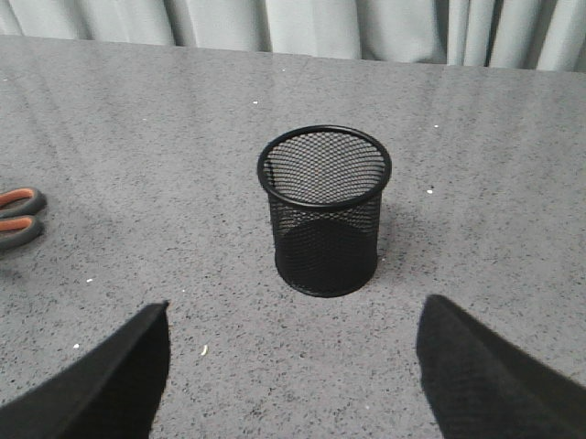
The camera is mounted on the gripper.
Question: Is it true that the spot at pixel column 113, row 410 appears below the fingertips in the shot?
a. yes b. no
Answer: a. yes

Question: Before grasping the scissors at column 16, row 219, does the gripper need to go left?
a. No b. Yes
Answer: b. Yes

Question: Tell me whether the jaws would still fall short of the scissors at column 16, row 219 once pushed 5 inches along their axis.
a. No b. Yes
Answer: b. Yes

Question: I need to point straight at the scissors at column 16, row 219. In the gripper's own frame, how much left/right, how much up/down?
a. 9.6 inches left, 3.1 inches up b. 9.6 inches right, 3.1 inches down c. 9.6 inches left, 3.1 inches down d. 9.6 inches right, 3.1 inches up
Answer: c. 9.6 inches left, 3.1 inches down

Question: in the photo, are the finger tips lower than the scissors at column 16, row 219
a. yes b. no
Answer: a. yes

